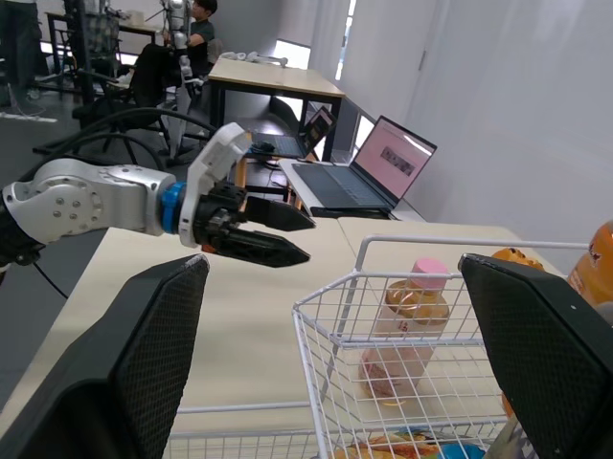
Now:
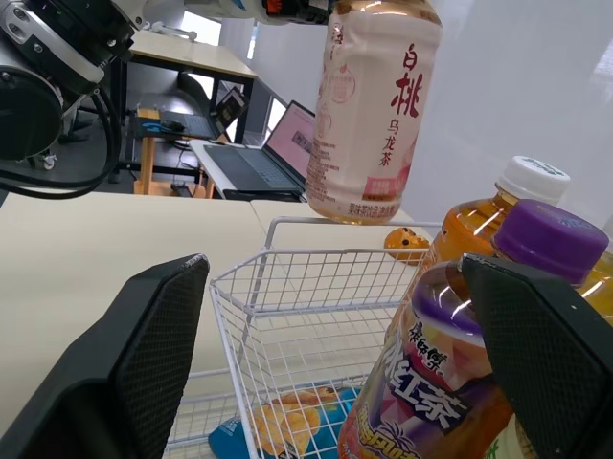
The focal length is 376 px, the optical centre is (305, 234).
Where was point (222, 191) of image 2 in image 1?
[309, 209]
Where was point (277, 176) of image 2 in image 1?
[365, 193]
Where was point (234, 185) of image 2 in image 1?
[321, 203]
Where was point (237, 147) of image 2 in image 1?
[324, 165]
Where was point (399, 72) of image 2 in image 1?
moved
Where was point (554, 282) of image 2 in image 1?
on the gripper
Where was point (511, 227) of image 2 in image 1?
out of view
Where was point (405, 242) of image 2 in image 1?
hidden
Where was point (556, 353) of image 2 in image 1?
on the gripper
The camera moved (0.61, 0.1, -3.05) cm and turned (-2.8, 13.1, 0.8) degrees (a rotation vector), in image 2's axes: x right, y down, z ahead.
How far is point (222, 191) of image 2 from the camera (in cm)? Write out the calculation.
Match in image 1: (309, 209)
Lens distortion: small
Corrected for the turn = (309, 209) rotated by (2.8, -13.1, -0.8) degrees = (221, 190)
Parallax in x = 221 - 222 = -1 px, too small to triangulate
Depth: about 105.1 cm
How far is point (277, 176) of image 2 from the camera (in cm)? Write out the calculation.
Match in image 1: (365, 193)
Lens distortion: small
Corrected for the turn = (365, 193) rotated by (2.8, -13.1, -0.8) degrees = (278, 174)
Parallax in y = 174 - 176 = -2 px, too small to triangulate
Depth: about 120.9 cm
